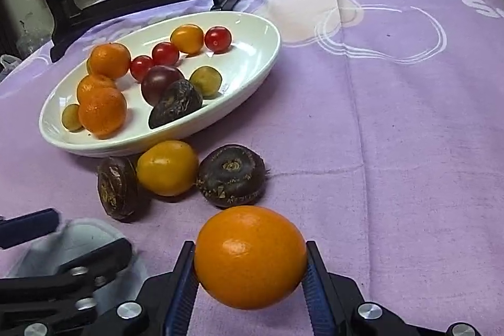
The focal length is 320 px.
Since the small yellow fruit located at <166, 169> won't move, the white plate located at <244, 66> must go to the left in the image to meet it.
Vertical direction in the photo, the white plate located at <244, 66> to the small yellow fruit located at <166, 169>: down.
the depth move for the small yellow fruit located at <166, 169> to reach the red tomato located at <218, 37>, relative to the camera, is farther
the depth move for the white plate located at <244, 66> to reach the small yellow fruit located at <166, 169>, relative to the camera, is closer
